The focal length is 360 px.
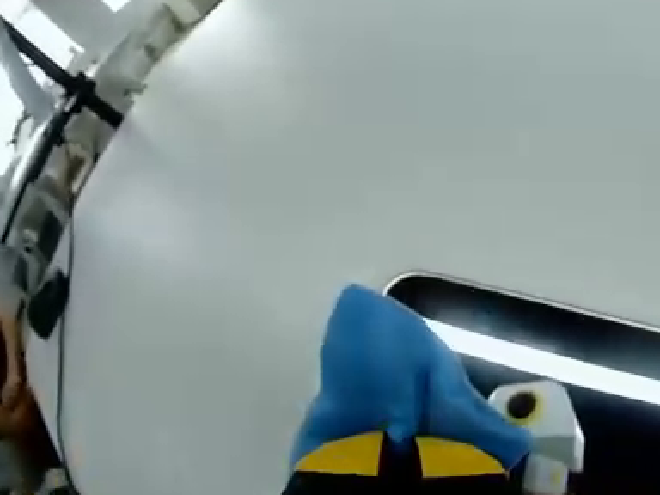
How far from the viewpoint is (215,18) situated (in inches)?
21.04

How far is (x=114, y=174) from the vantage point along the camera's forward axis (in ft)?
1.364

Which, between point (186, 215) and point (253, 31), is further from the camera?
point (253, 31)

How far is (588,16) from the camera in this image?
0.557ft

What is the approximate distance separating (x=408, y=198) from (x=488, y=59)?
11.4 centimetres

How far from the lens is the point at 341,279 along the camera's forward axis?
175 mm

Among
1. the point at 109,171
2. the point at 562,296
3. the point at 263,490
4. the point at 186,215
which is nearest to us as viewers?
the point at 562,296

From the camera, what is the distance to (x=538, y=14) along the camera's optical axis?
0.191m

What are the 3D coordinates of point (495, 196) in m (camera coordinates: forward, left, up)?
(0.153, -0.075, 0.024)

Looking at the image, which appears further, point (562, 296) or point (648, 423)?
point (562, 296)

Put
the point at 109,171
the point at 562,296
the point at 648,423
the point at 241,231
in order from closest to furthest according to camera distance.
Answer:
the point at 648,423 < the point at 562,296 < the point at 241,231 < the point at 109,171

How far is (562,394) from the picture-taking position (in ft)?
0.324

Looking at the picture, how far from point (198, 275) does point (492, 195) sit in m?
0.185

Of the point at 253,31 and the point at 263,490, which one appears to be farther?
the point at 253,31

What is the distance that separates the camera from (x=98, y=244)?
352 millimetres

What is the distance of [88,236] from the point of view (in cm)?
38.4

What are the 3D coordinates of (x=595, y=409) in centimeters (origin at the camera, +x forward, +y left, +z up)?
(9.3, -9.2, -5.7)

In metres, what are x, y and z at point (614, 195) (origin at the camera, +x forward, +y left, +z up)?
(0.124, -0.124, 0.026)

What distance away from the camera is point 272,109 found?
0.896ft

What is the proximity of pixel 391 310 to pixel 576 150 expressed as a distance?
0.121 meters

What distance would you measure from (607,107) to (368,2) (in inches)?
9.84

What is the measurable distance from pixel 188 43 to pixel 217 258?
1.673 ft

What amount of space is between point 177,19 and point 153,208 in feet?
15.561
